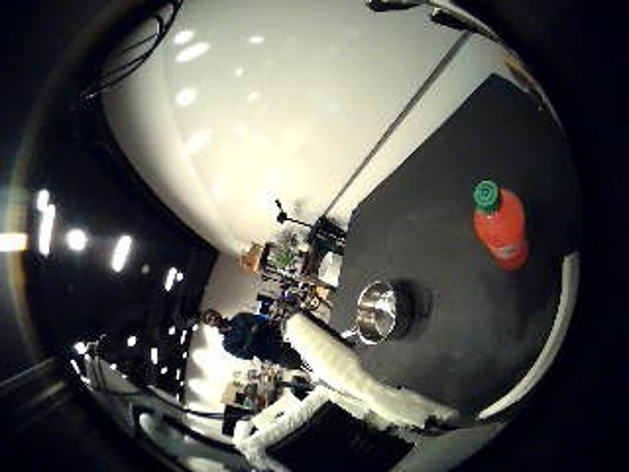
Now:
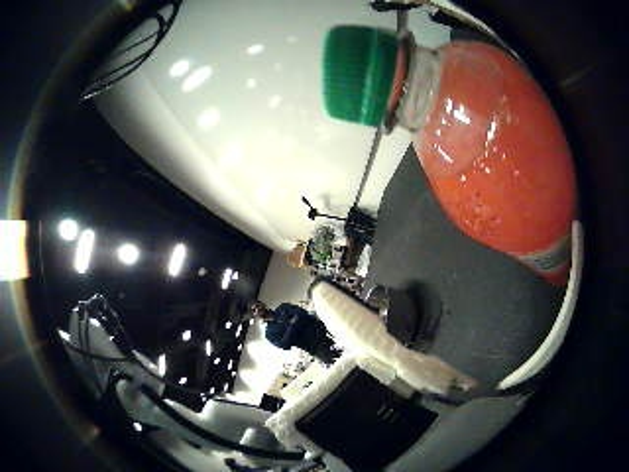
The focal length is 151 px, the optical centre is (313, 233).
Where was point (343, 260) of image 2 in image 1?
[304, 267]
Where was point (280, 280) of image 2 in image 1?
[227, 283]
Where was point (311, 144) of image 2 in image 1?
[303, 151]
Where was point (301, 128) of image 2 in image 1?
[299, 134]
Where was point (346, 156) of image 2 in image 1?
[332, 169]
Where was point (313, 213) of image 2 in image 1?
[282, 217]
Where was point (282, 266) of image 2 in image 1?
[228, 269]
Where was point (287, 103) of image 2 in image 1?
[297, 106]
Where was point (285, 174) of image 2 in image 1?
[263, 173]
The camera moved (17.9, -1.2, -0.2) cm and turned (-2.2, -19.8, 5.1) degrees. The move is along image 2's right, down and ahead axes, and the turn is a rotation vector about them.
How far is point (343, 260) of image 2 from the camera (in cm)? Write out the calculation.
In image 1: (304, 267)
Lens distortion: small
Corrected for the turn = (304, 267) rotated by (2.2, 19.8, -5.1) degrees = (360, 261)
Parallax in x = 360 - 343 = 17 px
Pixels from centre = 360 - 313 = 47 px
Depth = (focal length * move right - pixels from centre * move ahead) / parallax = (151 * 17.9 - 47 * (-0.2)) / 17 = (2702.9 - (-9.4)) / 17 = 2712.3 / 17 = 159.5 cm
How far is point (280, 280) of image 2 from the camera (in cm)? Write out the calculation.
In image 1: (227, 283)
Lens distortion: too large to triangulate
Depth: about 683.2 cm
